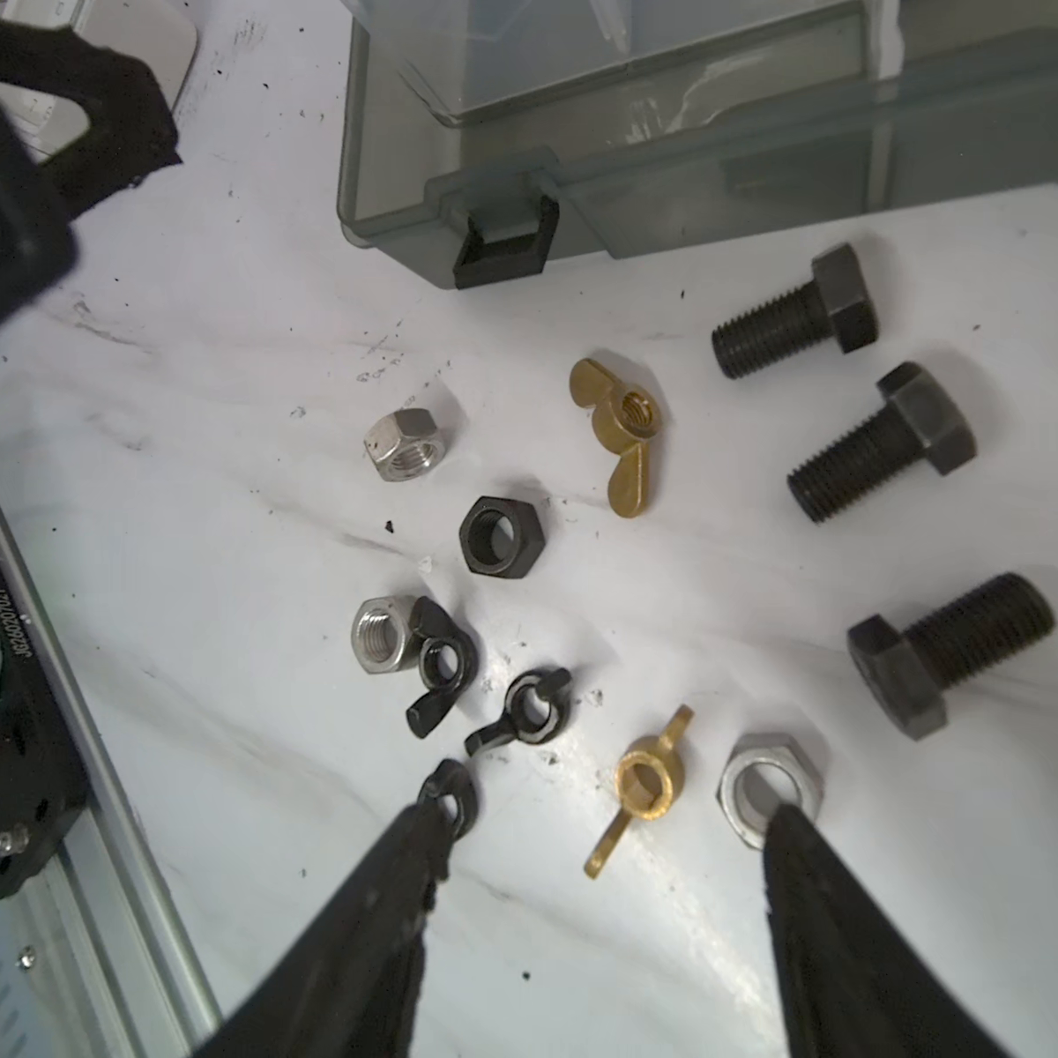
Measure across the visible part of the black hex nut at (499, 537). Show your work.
Actual size ≈ 2.8 cm
Edge pixels: (459, 531), (545, 544)
Size in the image = √((545 - 459)² + (544 - 531)²) = 87 px
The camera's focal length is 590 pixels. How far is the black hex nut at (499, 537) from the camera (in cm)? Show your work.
Distance from the camera = focal length · actual size / size in the image = 590 · 2.8 / 87 = 19.0 cm
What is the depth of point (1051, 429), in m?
0.144
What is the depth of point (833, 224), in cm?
16.8
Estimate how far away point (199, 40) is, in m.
0.297
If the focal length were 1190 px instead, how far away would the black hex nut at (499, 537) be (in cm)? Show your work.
Distance from the camera = focal length · actual size / size in the image = 1190 · 2.8 / 87 = 38.3 cm
